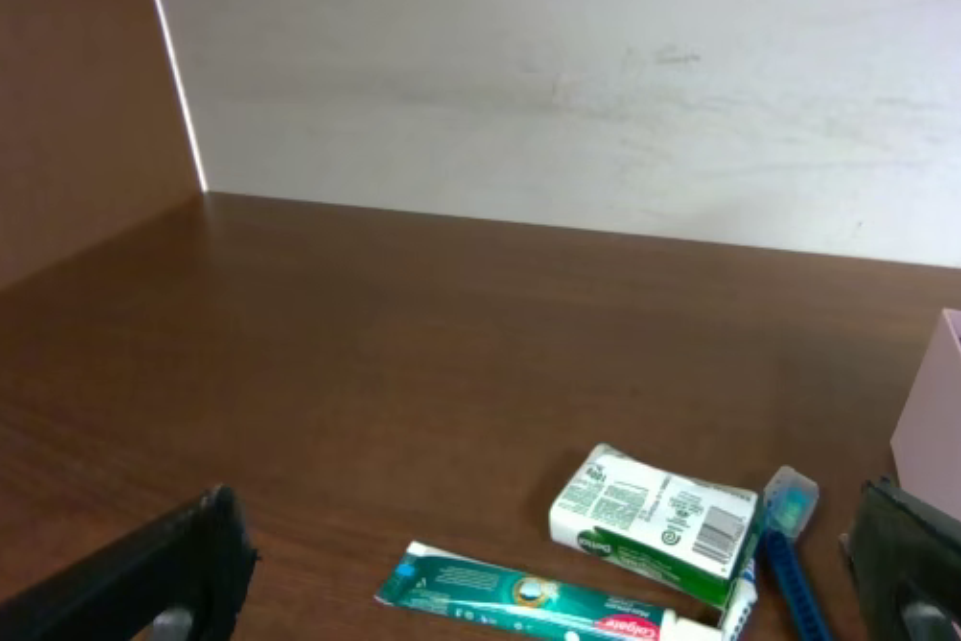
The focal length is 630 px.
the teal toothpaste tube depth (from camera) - 10.6 inches
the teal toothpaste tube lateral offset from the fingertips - 1.9 inches to the left
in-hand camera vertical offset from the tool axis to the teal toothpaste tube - 6.2 inches down
